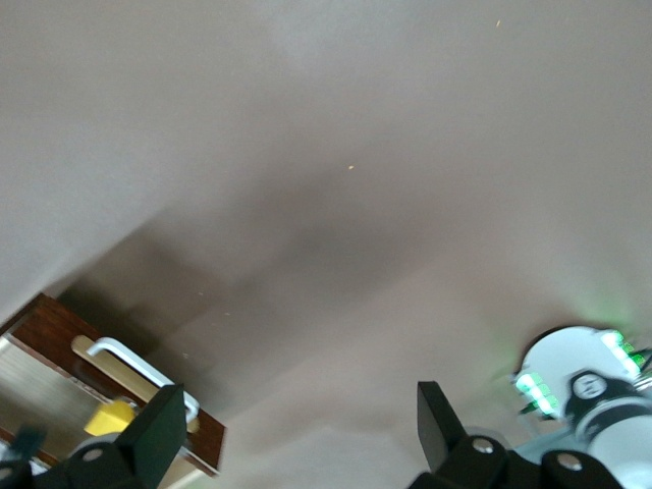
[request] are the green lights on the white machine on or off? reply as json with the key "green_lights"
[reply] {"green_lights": "on"}
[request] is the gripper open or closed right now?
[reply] it's open, with a wide gap between the fingers.
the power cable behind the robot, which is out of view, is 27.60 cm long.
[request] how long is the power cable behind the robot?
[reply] 27.60 cm
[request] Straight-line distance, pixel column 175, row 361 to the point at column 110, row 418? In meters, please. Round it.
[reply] ~0.21 meters
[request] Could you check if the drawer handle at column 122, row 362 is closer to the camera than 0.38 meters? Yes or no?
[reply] No
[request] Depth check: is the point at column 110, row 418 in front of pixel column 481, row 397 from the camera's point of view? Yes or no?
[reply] Yes
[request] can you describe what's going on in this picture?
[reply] the camera looks out past two black gripper fingers at a mostly bare, greyish surface with soft shadows on it. at the lower left there's a dark brown wooden drawer with a pale handle and something yellow by it. at the lower right is a white and black machine with glowing green lights.
